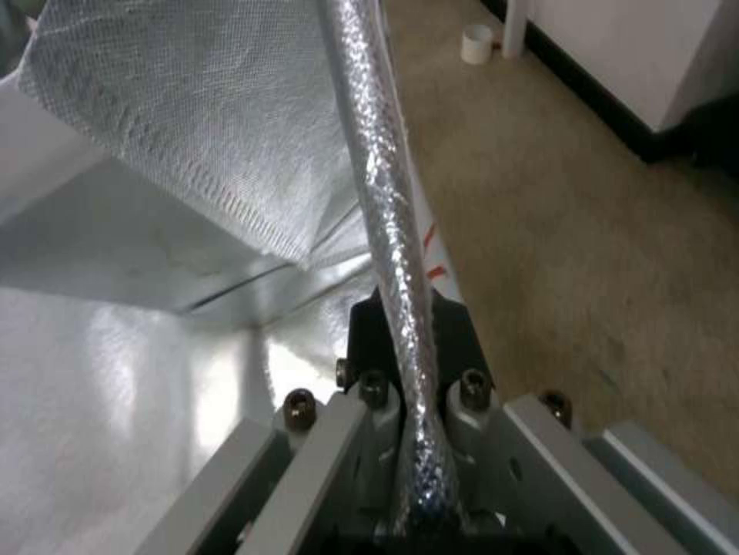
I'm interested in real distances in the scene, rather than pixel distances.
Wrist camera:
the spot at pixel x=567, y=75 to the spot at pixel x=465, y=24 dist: 35.7 cm.
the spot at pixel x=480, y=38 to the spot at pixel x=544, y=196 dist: 45.3 cm.
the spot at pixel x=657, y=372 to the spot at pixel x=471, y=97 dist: 63.5 cm.
